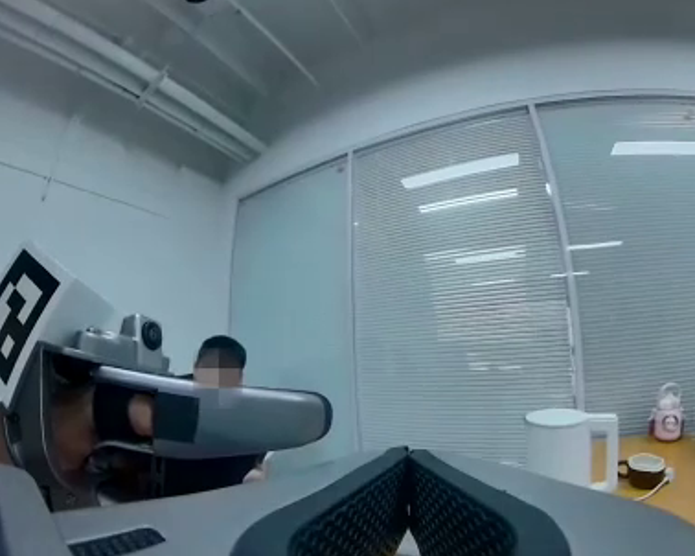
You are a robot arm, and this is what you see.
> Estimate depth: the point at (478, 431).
0.996 metres
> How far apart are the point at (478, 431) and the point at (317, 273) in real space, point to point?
1.178 metres
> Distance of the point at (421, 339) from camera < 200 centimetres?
yes
